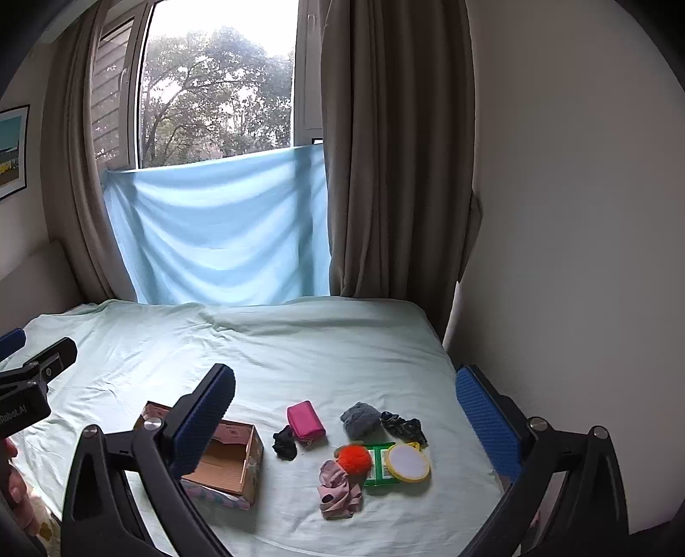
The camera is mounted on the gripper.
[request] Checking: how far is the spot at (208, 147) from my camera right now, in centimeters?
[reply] 95.0 cm from the camera.
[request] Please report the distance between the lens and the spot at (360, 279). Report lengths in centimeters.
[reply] 97.8 cm or so.
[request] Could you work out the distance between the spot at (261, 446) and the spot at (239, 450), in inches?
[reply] About 2.5 in.
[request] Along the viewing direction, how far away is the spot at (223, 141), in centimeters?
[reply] Close to 94.7 cm.
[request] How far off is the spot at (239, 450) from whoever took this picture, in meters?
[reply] The camera is 0.490 m from the spot at (239, 450).
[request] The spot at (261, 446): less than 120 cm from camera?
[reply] Yes
